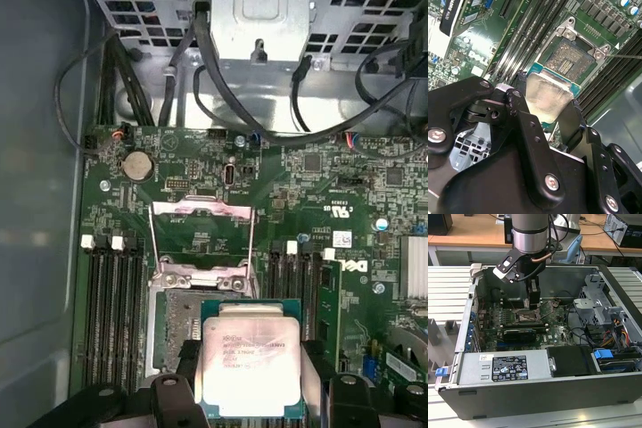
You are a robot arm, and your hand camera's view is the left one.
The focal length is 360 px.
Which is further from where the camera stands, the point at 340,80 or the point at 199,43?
the point at 340,80

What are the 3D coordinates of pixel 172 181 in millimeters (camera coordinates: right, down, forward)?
(-29, -23, 252)

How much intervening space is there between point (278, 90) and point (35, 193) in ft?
0.593

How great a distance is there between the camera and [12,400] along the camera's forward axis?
192 millimetres

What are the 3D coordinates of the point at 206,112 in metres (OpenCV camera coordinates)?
(-0.005, -0.076, 0.268)

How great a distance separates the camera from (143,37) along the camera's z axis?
0.840 ft

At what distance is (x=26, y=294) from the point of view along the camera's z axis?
199 mm

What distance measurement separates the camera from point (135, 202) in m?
0.253

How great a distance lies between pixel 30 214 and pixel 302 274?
17.1 centimetres

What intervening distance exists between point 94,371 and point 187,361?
14.3cm

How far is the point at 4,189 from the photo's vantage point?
0.576 feet

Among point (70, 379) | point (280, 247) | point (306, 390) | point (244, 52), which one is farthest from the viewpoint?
point (70, 379)

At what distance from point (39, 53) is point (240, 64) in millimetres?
113

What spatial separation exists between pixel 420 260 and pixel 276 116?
0.142 metres

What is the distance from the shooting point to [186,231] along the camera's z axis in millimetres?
249

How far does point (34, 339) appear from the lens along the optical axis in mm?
208

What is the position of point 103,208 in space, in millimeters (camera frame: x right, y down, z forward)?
(-78, -4, 255)

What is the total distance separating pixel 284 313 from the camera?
15.8 cm

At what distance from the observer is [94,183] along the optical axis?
0.841 feet

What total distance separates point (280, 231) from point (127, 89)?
0.154 metres

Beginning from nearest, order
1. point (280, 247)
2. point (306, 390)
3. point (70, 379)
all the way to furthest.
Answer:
point (306, 390), point (280, 247), point (70, 379)

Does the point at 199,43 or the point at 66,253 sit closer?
the point at 199,43
